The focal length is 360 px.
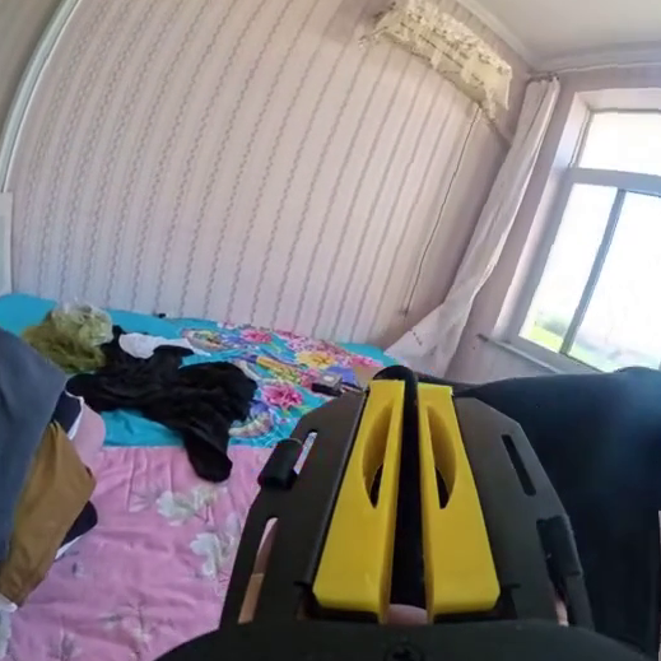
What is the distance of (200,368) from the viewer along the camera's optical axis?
1.224 metres

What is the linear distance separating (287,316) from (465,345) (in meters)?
1.290

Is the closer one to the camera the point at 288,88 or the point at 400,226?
the point at 288,88

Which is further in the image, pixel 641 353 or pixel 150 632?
pixel 641 353

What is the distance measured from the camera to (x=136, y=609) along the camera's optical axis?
41.6cm

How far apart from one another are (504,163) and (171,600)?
294.2 centimetres

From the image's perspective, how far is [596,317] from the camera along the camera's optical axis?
1.849 meters

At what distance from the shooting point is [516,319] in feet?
7.618

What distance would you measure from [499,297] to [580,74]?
195.3 centimetres

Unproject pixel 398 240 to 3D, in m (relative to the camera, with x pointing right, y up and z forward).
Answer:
(0.434, 0.615, 2.363)

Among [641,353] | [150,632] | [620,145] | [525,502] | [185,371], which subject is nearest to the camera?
[525,502]

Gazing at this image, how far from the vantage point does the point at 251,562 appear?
0.065m

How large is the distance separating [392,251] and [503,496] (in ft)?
7.889

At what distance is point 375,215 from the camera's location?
225.0cm

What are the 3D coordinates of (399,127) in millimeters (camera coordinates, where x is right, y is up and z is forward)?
(375, 1310, 2108)

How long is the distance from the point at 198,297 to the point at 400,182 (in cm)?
142.4

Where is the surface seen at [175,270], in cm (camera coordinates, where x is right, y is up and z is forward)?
(-83.7, 32.8, 187.2)

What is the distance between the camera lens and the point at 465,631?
41 millimetres

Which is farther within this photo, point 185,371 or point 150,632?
point 185,371

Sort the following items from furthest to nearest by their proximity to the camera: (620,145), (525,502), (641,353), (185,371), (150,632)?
(620,145) > (641,353) > (185,371) > (150,632) > (525,502)

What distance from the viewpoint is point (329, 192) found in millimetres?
2092

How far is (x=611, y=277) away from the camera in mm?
1795

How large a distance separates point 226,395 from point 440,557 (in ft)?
3.680
